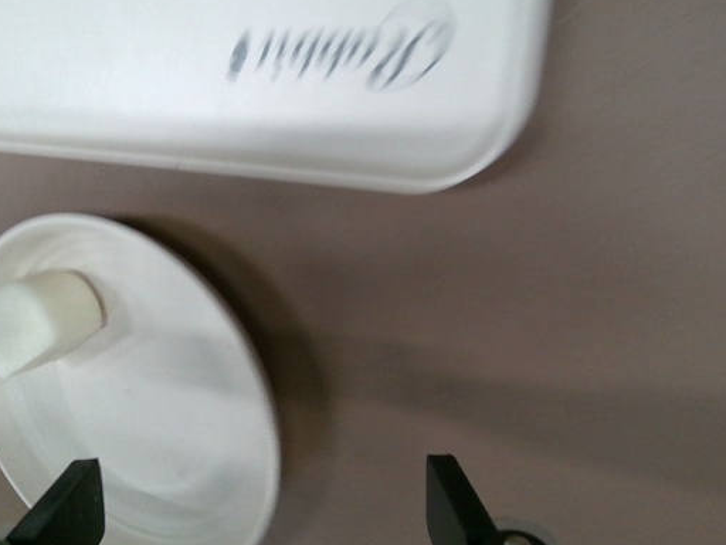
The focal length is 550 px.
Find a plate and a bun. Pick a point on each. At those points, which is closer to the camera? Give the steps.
Plate: at (156, 435), depth: about 28.2 cm
Bun: at (43, 321), depth: about 25.1 cm
Comparison: 25.1 < 28.2
Closer: bun
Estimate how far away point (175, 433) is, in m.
0.273
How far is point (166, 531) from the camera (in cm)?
28.4
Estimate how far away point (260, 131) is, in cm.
22.0
